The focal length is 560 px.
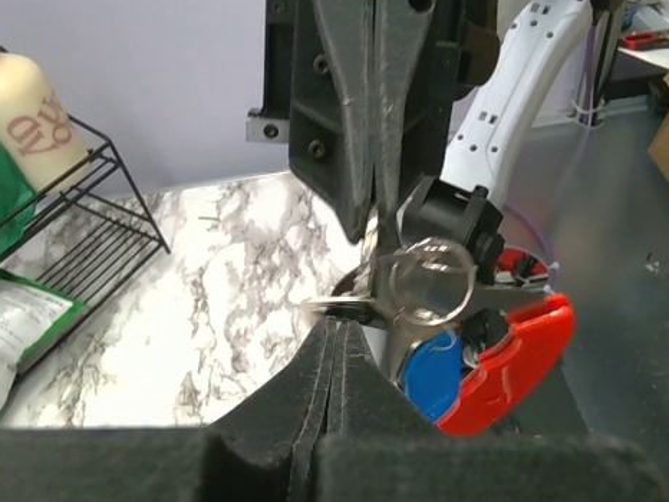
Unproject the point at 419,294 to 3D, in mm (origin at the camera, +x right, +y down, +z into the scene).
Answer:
(23, 12, 147)

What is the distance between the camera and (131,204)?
0.78 m

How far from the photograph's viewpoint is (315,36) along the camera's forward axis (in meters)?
0.20

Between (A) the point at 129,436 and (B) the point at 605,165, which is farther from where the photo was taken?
(B) the point at 605,165

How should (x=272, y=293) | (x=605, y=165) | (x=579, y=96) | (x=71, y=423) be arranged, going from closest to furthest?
(x=71, y=423), (x=272, y=293), (x=605, y=165), (x=579, y=96)

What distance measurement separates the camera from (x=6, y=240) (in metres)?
0.53

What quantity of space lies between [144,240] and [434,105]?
58.4cm

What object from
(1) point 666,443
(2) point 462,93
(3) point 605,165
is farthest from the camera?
(3) point 605,165

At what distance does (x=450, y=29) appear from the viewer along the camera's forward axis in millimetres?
210

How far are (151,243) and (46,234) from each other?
15.3 centimetres

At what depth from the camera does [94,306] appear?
64.9 centimetres

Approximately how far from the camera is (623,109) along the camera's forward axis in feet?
2.56

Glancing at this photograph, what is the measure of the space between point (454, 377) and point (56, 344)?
0.56 m

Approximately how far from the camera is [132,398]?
1.870 feet

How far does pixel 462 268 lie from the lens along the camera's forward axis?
0.487ft

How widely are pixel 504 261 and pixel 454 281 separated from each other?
1.656ft

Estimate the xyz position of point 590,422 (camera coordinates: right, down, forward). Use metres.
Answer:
(0.230, 0.154, 0.488)

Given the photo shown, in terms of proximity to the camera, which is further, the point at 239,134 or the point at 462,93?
the point at 239,134

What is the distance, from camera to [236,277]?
2.174 feet

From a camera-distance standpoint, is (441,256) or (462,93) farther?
(462,93)

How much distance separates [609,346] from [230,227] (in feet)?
1.51

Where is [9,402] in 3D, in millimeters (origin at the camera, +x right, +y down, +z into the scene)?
(-333, 155, 585)

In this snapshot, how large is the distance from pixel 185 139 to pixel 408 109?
2.129 feet
